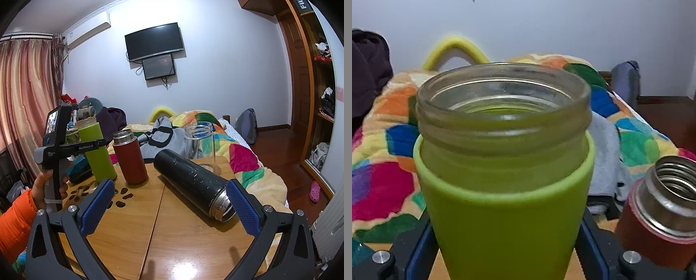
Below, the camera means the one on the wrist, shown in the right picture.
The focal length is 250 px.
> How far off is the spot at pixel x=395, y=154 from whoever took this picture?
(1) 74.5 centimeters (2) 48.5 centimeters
(2) 48.5 centimeters
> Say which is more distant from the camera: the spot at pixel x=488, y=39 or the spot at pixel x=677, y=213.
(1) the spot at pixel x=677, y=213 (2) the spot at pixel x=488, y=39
(2) the spot at pixel x=488, y=39
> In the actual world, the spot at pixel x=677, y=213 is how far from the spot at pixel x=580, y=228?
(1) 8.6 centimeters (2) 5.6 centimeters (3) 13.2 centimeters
(2) 5.6 centimeters
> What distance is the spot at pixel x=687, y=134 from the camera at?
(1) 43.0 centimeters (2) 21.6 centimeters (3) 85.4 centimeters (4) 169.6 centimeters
(4) 169.6 centimeters
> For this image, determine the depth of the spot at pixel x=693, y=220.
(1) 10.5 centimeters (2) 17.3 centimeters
(1) 10.5 centimeters
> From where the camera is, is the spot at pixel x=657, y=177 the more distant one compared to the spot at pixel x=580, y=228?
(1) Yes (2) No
(1) Yes
